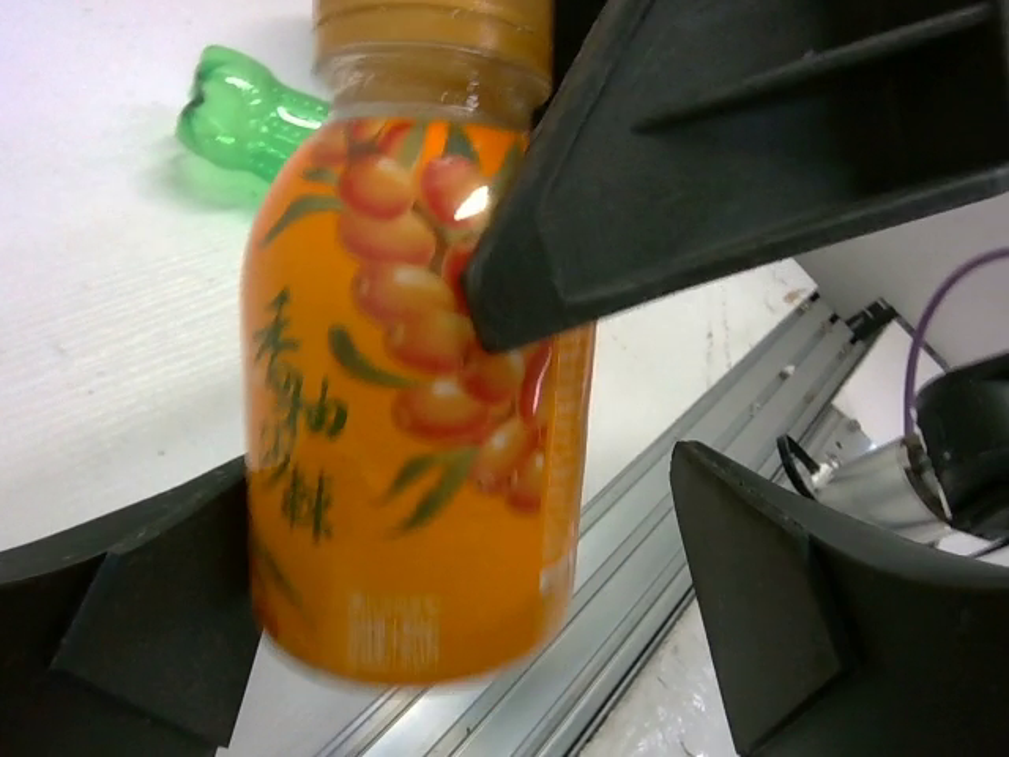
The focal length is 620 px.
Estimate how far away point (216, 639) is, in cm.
10.8
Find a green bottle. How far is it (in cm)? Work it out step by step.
Location: (243, 122)
Opposite edges: (217, 164), (271, 74)
Apparent size = √((271 − 217)² + (164 − 74)²) = 105 px
Actual size ≈ 5.8 cm
Distance from the camera = focal length × actual size ÷ apparent size = 620 × 5.8 ÷ 105 = 34.2 cm
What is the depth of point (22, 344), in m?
0.265
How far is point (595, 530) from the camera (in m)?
0.349
